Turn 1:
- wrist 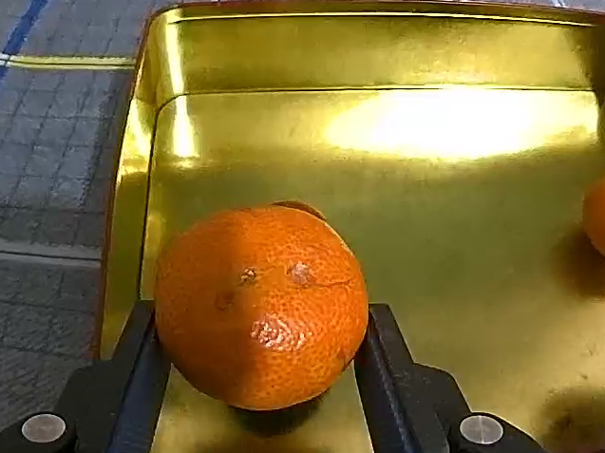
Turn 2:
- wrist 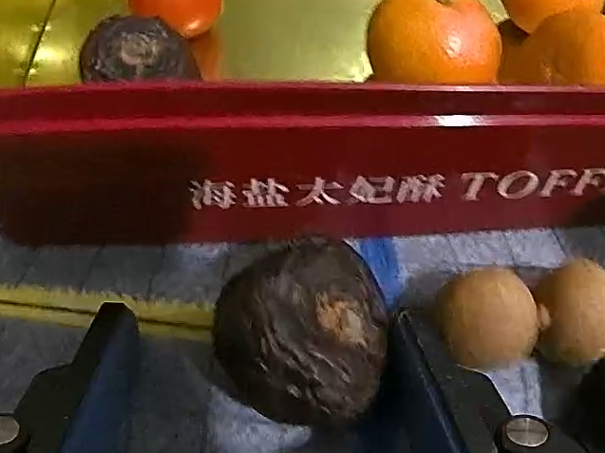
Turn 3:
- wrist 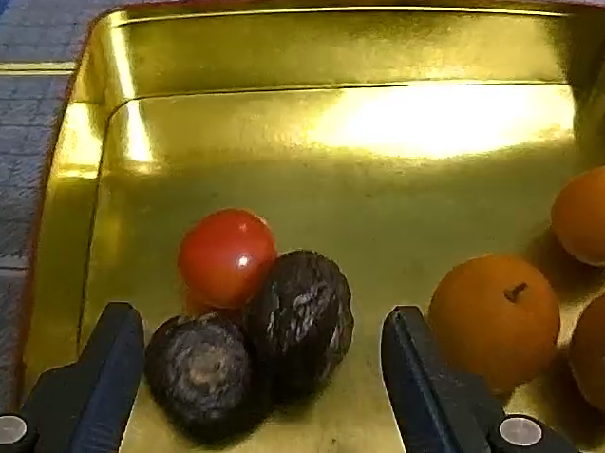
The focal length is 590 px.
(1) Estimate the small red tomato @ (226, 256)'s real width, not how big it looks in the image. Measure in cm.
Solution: about 3.0 centimeters
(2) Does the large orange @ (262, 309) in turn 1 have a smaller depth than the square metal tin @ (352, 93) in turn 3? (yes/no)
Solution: yes
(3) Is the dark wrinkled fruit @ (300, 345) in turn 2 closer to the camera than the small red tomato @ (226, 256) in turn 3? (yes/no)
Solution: yes
